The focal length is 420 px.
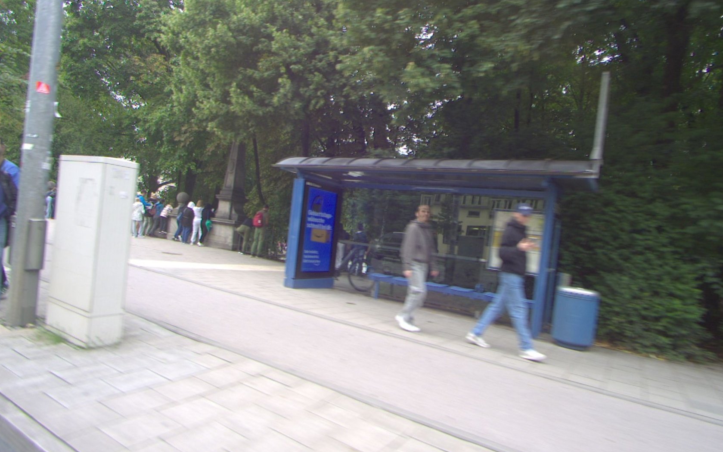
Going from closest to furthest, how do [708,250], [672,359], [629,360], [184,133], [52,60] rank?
1. [52,60]
2. [629,360]
3. [672,359]
4. [708,250]
5. [184,133]

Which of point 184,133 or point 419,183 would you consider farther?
point 184,133

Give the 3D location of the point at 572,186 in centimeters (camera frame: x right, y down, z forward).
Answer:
(383, -69, 762)

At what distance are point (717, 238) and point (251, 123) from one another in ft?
34.7

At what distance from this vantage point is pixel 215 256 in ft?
43.1

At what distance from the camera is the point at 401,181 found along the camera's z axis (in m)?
8.66

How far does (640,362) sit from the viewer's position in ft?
18.6

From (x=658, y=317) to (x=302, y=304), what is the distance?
5.42 meters

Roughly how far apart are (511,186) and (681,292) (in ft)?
9.76

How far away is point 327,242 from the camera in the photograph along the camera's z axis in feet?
30.1

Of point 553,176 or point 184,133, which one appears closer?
point 553,176

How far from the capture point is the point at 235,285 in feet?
25.3

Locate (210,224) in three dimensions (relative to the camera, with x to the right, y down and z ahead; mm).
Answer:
(-5504, -29, 15720)

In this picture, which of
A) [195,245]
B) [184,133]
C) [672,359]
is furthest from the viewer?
[184,133]

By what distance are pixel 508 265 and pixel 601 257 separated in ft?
9.76

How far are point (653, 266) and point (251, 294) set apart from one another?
6.37m

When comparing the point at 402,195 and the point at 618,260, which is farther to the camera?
the point at 402,195

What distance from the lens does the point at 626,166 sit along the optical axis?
679cm

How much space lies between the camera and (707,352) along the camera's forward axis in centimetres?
621

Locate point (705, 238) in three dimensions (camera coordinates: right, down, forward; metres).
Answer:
(5.62, 0.19, 6.74)

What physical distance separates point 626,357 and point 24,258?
290 inches

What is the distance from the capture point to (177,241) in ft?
54.5

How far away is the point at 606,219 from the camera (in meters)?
6.92
